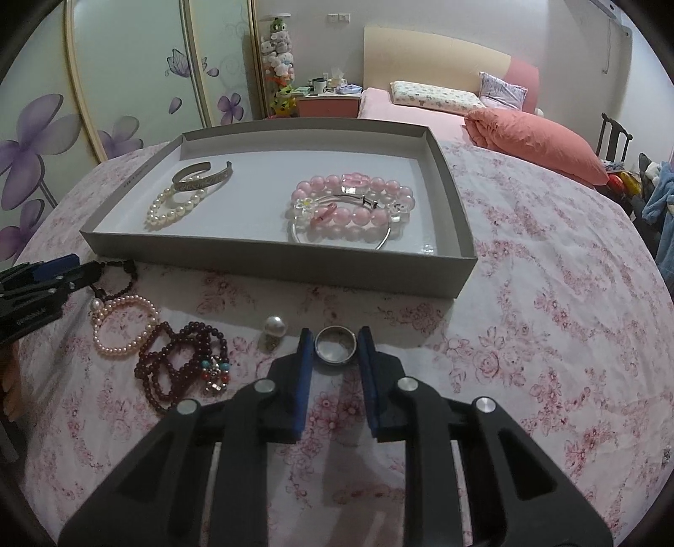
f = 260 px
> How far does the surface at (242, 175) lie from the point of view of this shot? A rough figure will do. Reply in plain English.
24 cm.
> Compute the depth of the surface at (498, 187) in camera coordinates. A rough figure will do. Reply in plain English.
Somewhere near 22 cm.
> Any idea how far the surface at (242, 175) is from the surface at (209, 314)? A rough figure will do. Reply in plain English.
Estimated: 16 cm.
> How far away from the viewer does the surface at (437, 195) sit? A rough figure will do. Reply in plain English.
Around 19 cm.
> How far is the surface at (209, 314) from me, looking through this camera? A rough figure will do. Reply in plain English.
Depth: 14 cm.
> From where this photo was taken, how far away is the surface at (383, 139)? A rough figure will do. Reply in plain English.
Around 26 cm.
